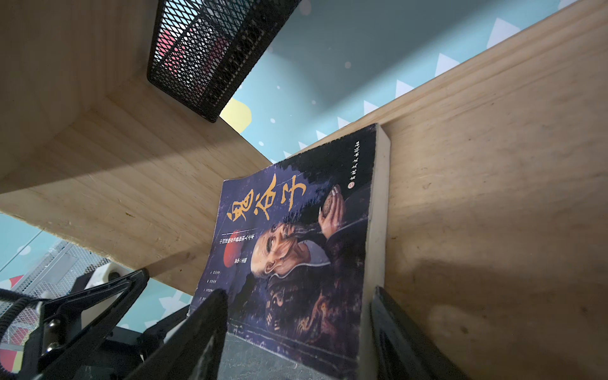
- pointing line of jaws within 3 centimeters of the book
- yep
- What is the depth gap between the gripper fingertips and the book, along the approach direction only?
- 3.6 centimeters
